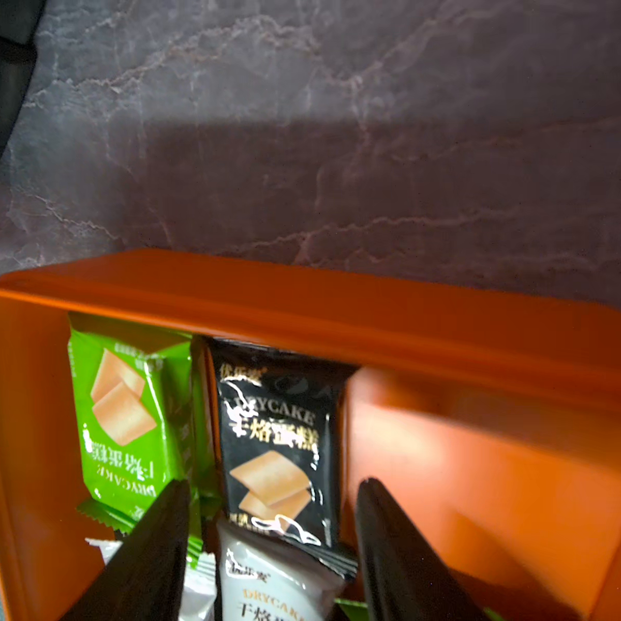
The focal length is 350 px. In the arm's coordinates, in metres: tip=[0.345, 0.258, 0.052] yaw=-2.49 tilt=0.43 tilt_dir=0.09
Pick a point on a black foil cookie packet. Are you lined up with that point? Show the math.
Black foil cookie packet: pixel (276, 425)
Going straight down, the gripper lands at: (293, 456)
Gap right in the image ≈ -0.006 m
Gap up in the image ≈ 0.009 m
Image right, in the arm's axes = (cos(yaw), sin(yaw)) = (cos(-2.49), sin(-2.49)) = (-0.795, -0.606)
Image up, in the arm's axes = (-sin(yaw), cos(yaw)) = (0.606, -0.795)
Move = gap right * image right + gap up * image up = -0.006 * (-0.795, -0.606) + 0.009 * (0.606, -0.795) = (0.010, -0.004) m
Target = tip + move = (0.345, 0.258) + (0.010, -0.004) = (0.355, 0.254) m
Distance to move = sqrt(0.010^2 + (-0.004)^2) = 0.011 m
Lined up (within 0.02 m)? 0.011 < 0.02, so yes
